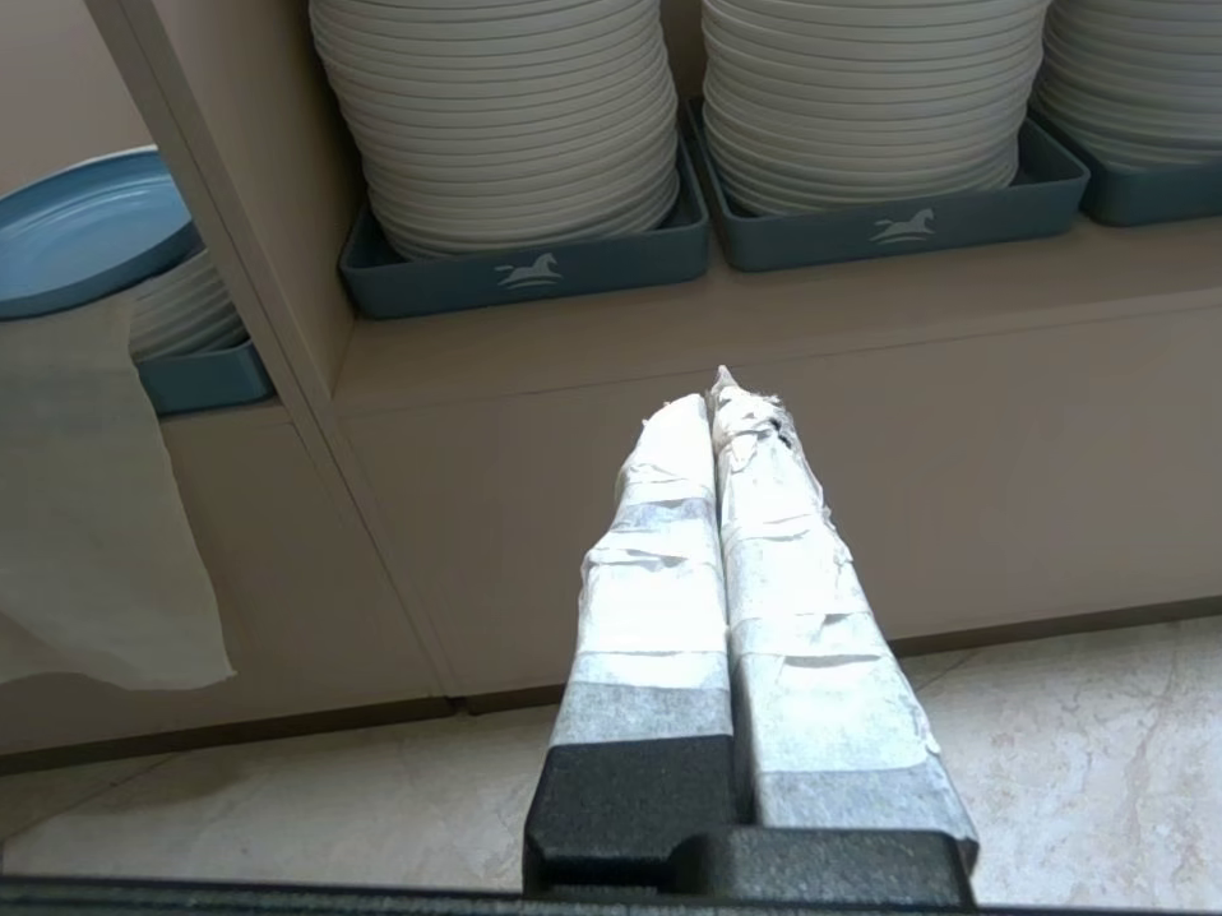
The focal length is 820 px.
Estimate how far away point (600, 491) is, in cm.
59.7
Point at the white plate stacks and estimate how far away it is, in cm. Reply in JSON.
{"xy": [513, 112], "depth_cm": 50.4}
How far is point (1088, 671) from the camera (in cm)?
75.9
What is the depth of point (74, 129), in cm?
69.2
